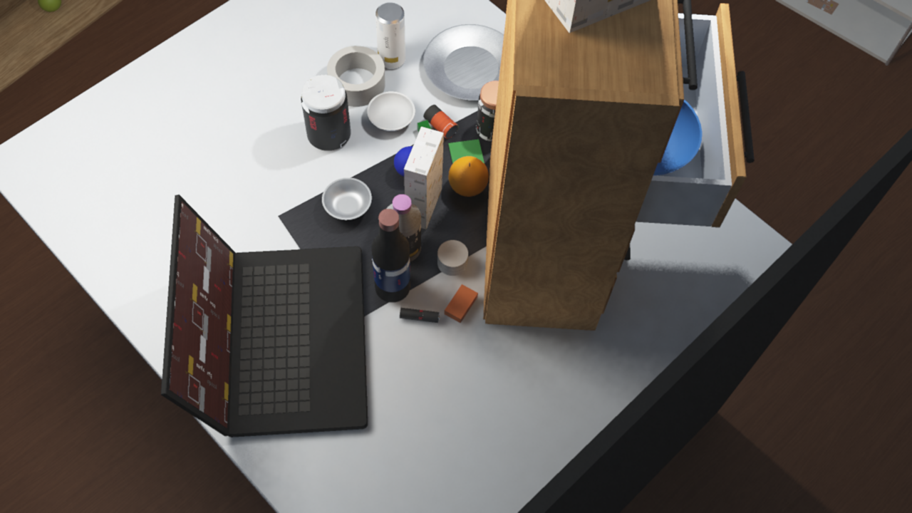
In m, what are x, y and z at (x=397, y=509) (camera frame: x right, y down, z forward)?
(-0.089, 0.384, 1.515)

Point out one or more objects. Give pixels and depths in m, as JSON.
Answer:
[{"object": "battery", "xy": [440, 121], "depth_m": 1.822}, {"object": "laptop", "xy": [263, 334], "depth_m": 1.630}]

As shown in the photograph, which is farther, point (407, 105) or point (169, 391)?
point (407, 105)

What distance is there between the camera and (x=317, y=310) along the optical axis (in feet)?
5.427

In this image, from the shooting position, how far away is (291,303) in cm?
165.8

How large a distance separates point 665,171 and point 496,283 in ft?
1.035

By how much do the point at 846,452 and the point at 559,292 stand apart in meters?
1.185

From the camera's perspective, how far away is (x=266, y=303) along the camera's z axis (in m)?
1.656

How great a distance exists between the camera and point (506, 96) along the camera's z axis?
127.8cm

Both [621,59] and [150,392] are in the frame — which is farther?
[150,392]

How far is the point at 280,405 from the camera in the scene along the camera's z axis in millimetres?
1572

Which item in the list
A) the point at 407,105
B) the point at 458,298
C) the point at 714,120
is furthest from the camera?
the point at 407,105

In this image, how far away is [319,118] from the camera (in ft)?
5.676

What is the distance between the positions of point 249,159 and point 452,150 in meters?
0.371

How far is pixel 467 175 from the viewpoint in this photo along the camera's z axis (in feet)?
5.677

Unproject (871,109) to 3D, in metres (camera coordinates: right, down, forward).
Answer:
(1.188, -0.420, 2.848)

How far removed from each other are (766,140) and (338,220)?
1512 mm

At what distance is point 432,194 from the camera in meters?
1.709
